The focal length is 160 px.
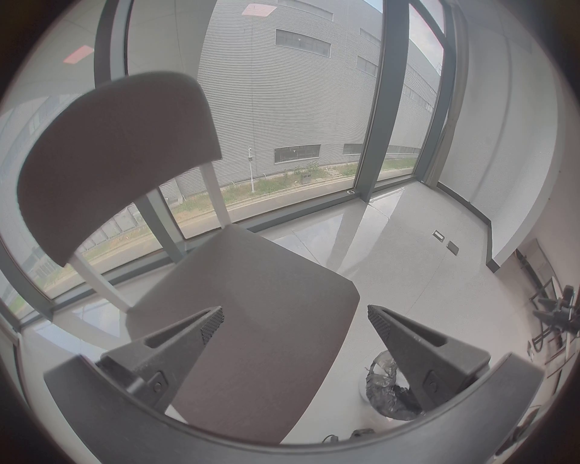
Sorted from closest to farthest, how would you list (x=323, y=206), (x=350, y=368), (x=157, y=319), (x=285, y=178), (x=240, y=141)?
(x=157, y=319), (x=350, y=368), (x=240, y=141), (x=285, y=178), (x=323, y=206)

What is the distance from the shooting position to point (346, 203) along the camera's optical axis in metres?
1.291

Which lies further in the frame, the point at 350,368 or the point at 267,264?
the point at 350,368

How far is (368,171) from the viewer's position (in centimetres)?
118.4

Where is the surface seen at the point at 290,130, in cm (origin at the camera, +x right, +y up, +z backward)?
(-0.2, 56.2, -75.7)

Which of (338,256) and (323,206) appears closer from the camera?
(338,256)

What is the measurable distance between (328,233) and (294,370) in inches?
35.09

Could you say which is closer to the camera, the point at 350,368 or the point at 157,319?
the point at 157,319

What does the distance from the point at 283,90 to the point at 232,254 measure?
79.3cm

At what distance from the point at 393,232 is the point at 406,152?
4.026 feet

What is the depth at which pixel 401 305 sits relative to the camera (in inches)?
26.00

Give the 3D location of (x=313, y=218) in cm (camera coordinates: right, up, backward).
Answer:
(16.5, 10.2, -112.0)

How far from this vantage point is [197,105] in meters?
0.211

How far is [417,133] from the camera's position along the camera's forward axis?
136.1 centimetres

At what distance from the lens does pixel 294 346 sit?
208 millimetres

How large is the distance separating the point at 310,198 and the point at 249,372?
44.47 inches

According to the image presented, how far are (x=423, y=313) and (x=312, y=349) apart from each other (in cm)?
83.3

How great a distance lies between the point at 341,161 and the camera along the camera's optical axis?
1102 mm

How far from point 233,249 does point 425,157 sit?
8.934ft

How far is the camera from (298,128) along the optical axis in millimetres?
773

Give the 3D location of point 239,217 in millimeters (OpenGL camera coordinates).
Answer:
(-324, 96, -954)

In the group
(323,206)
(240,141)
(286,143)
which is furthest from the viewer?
(323,206)

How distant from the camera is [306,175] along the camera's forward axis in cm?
102.0
